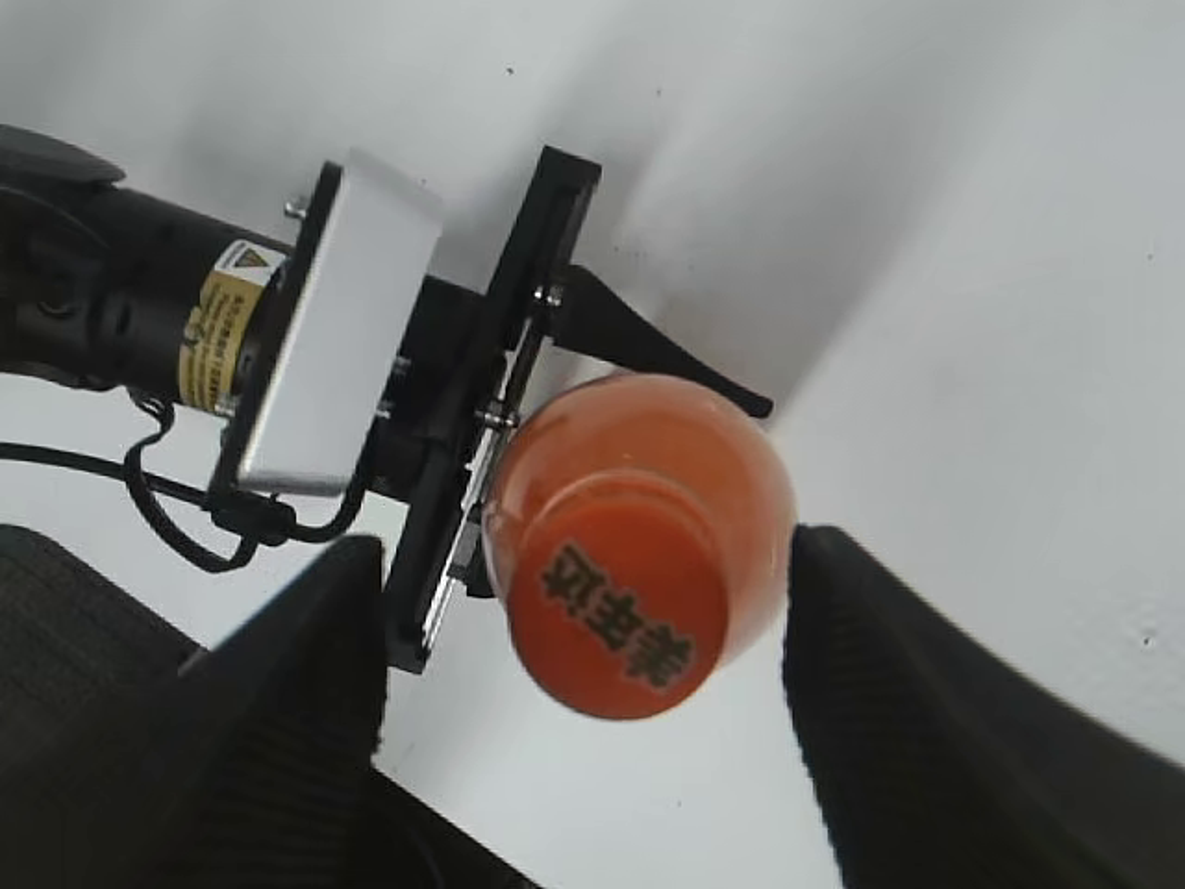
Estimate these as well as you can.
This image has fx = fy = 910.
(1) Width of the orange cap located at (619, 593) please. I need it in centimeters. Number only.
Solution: 2.9
